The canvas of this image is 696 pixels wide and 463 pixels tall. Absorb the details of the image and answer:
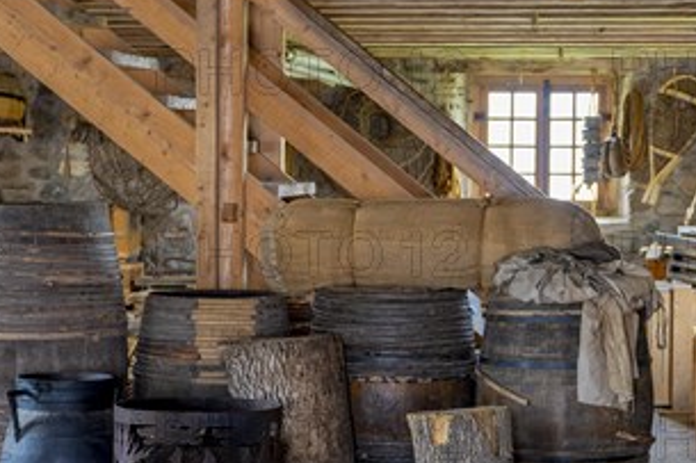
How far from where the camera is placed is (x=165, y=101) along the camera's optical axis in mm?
8518

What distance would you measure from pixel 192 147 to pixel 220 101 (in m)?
0.26

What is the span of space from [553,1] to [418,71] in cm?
550

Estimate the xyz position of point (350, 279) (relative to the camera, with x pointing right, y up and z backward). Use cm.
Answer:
(1, -21, -761)

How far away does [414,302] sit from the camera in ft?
23.0

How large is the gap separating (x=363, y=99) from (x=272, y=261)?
6.60m

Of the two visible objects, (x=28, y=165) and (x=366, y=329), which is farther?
(x=28, y=165)

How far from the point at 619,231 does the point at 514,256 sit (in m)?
7.11

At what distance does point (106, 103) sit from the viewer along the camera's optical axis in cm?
843

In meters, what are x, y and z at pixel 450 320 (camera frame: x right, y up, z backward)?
(0.41, -0.36, -7.07)

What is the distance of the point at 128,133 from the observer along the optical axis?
8396 mm

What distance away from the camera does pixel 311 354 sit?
6.54 m

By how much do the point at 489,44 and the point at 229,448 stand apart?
6690mm

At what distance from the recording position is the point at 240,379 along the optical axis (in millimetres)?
6497

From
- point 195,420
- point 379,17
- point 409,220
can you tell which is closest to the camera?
point 195,420

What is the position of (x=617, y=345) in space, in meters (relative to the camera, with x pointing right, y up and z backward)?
(1.05, -0.44, -6.78)

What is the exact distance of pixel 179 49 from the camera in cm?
855

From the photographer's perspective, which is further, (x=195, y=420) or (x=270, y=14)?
(x=270, y=14)

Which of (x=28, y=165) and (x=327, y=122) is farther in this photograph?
(x=28, y=165)

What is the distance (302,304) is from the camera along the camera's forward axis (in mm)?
7666

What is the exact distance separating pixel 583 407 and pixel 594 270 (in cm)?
57

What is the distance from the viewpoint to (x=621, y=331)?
22.3 feet

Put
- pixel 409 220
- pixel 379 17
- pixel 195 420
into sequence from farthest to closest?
pixel 379 17 → pixel 409 220 → pixel 195 420
